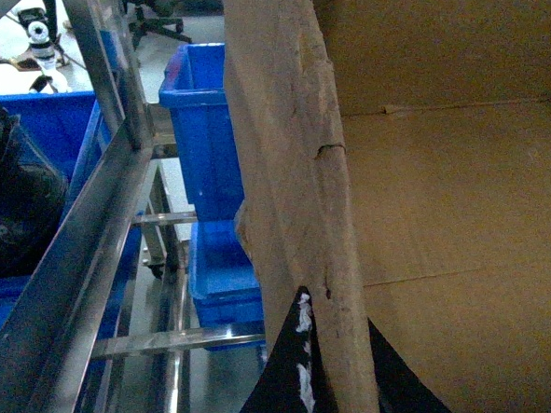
From the viewpoint of this photo, the spot at [9, 123] is 0.55m away.
From the lens, the spot at [309, 330] is about 0.07m away.
Measured from the camera, the spot at [364, 399] is 0.06m away.
The picture puts the spot at [198, 117] at a depth of 0.42m.
